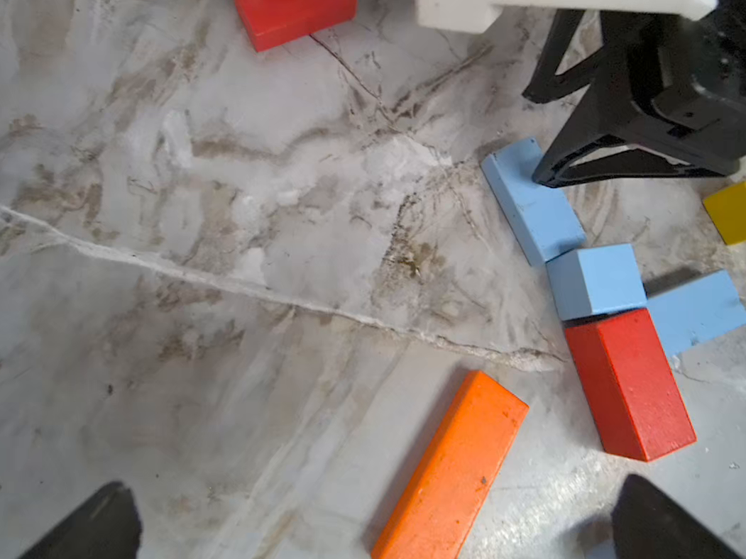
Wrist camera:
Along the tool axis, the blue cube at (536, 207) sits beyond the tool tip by 16.5 centimetres.
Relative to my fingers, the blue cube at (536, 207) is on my right.
